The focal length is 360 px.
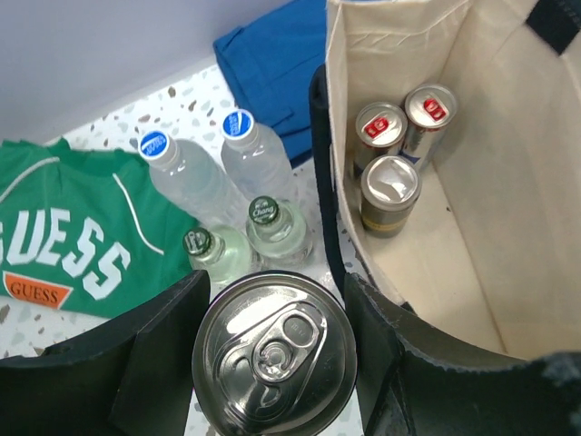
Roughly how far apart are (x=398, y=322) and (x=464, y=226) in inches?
15.72

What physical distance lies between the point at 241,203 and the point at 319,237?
0.368ft

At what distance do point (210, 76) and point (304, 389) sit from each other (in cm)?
56.3

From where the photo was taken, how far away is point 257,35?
0.533m

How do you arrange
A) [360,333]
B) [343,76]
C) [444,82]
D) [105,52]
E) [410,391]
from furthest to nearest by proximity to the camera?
[105,52], [444,82], [343,76], [360,333], [410,391]

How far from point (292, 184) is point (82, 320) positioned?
1.159ft

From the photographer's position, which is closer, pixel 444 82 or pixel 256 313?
pixel 256 313

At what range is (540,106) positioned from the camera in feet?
0.920

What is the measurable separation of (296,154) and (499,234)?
0.878 feet

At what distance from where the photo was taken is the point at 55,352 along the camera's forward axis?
0.070 m

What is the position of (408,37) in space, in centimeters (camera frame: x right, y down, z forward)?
(9.1, -14.7, 28.2)

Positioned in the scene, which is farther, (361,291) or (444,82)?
(444,82)

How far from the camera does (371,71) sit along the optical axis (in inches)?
12.93

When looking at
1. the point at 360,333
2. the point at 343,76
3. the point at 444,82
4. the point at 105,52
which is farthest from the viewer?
the point at 105,52

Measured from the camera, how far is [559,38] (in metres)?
0.246

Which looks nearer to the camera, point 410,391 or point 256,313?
point 410,391

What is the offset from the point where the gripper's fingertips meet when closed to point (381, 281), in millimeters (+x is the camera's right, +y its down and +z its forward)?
(60, 12, 67)

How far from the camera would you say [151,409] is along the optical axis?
8.3cm

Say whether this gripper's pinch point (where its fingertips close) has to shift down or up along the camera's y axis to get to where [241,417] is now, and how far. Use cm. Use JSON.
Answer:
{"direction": "down", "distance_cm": 3.2}

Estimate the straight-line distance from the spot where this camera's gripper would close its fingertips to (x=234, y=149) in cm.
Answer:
19.3

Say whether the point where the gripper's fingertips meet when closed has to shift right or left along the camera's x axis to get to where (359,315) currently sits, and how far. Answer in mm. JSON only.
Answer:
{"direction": "right", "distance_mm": 28}

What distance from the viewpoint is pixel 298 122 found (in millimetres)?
497

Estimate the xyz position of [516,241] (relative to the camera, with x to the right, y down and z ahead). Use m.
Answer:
(0.219, 0.020, 0.350)

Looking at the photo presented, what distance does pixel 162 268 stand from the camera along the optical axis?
1.512ft

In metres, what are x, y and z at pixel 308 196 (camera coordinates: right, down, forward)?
(0.016, -0.034, 0.493)

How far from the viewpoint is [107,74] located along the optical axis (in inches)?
21.13

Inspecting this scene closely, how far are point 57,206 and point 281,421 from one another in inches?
20.34
